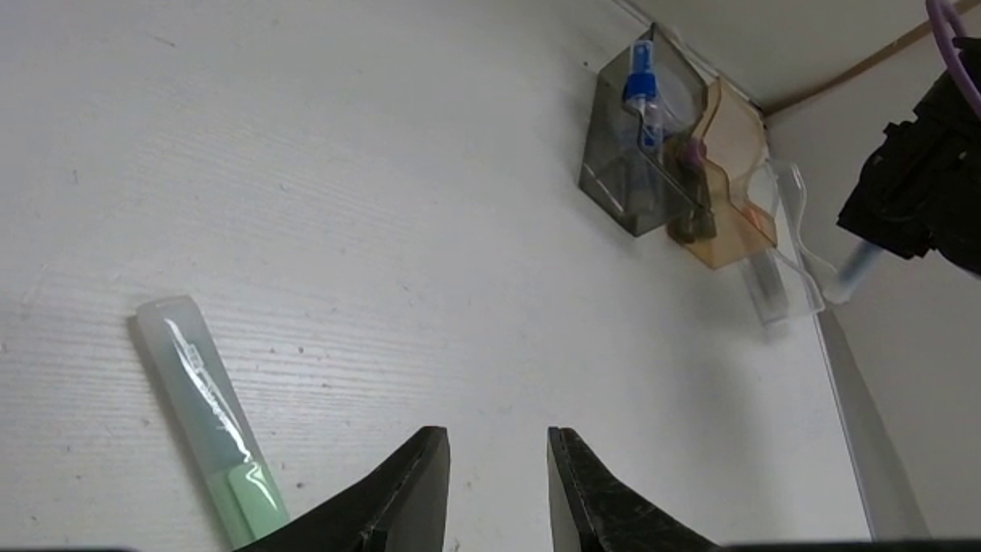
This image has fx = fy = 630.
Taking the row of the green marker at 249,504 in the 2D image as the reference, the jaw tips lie above it.
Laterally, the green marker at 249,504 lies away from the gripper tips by 103 mm left.
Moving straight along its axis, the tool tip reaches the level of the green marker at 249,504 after 35 mm.
